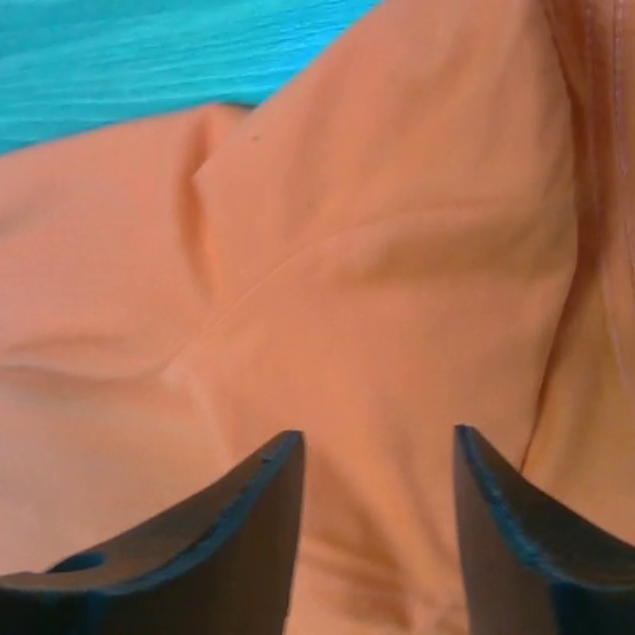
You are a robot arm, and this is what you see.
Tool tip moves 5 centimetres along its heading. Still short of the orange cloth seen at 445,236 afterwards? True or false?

true

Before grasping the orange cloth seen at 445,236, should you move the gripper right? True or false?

true

